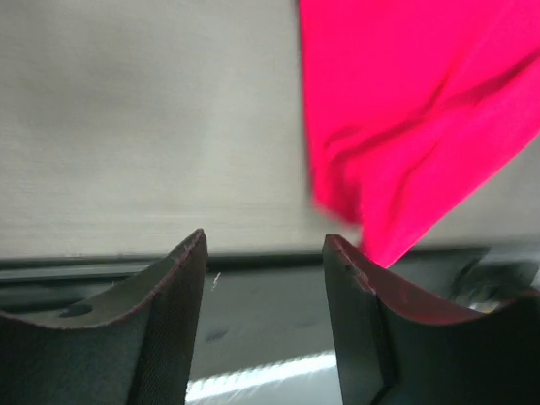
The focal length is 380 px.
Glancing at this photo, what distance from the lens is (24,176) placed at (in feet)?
0.675

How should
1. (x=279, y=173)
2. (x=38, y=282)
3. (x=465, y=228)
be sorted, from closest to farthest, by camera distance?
1. (x=38, y=282)
2. (x=279, y=173)
3. (x=465, y=228)

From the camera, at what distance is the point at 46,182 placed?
0.695 feet

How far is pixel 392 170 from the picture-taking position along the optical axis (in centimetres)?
31.5

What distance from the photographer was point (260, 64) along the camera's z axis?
9.41 inches

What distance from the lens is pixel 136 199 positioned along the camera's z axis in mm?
240

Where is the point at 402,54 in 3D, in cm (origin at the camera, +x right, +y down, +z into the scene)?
(9.9, -11.1, 27.9)

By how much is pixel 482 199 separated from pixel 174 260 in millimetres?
410

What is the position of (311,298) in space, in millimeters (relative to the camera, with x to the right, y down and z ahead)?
(39, 90, 357)

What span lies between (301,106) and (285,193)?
67 mm

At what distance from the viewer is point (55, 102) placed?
0.197m

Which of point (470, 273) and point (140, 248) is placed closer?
point (140, 248)

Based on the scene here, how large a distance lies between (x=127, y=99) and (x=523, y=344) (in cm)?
21.6

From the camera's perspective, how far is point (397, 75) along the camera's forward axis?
28.5 cm

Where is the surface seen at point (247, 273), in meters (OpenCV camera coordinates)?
(-0.018, 0.057, 0.308)

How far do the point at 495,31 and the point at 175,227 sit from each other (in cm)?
30.4

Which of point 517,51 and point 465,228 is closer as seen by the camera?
point 517,51

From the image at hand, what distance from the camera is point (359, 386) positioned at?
0.096m

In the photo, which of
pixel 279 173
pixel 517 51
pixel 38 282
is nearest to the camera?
pixel 38 282

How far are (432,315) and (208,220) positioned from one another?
21.5 centimetres

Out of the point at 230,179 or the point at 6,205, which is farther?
the point at 230,179

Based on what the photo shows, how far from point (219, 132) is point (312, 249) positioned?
5.52 inches

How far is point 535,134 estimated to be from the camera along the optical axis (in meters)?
0.405
